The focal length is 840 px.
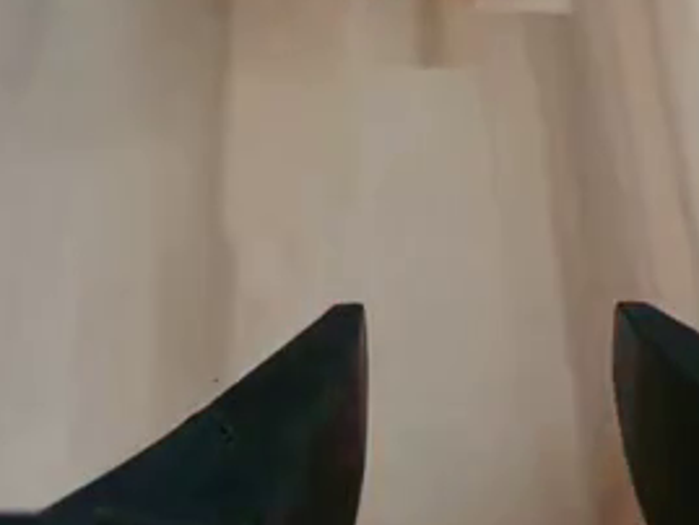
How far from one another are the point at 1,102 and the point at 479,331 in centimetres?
17.9

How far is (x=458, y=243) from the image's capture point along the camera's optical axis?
0.283 meters

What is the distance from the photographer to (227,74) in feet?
0.989

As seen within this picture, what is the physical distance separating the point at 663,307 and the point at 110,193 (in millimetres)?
189

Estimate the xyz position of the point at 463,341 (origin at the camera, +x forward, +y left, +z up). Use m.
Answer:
(0.271, -0.037, -0.025)

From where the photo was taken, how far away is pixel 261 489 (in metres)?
0.063

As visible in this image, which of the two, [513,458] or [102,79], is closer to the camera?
[513,458]

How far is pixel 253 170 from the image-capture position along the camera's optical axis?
28.9 cm

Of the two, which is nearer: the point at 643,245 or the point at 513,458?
the point at 513,458

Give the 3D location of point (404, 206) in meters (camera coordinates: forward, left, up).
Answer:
(0.286, -0.019, 0.019)

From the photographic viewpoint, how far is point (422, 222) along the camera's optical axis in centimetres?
28.5

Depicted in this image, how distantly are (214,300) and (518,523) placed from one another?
11.5 centimetres

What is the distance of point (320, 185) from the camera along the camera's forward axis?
0.944 ft

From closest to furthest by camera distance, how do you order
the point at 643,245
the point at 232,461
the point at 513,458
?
the point at 232,461 < the point at 513,458 < the point at 643,245

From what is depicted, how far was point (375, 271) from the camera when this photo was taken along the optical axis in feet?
0.913

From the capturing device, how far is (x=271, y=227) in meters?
0.282

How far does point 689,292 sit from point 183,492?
253mm

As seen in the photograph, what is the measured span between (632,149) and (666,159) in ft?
0.043

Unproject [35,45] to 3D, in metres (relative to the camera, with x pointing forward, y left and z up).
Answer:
(0.301, 0.110, 0.077)

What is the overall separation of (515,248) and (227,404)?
0.217 meters

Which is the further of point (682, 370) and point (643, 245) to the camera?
point (643, 245)

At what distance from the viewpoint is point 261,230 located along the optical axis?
0.282 m

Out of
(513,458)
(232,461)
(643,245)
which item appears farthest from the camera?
(643,245)
